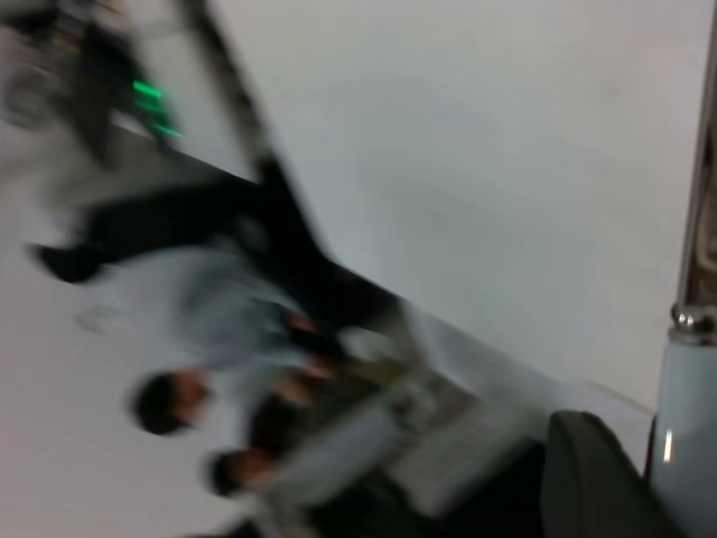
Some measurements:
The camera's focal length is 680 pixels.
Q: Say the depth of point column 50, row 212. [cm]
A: Its depth is about 263.0 cm.
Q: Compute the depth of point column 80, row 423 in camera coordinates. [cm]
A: About 243.7 cm.
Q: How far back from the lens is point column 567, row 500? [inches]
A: Somewhere near 3.7 in.
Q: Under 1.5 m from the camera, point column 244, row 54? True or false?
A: true
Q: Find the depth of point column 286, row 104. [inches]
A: About 26.6 in.
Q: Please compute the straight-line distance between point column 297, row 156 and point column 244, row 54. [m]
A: Straight line: 0.114 m.
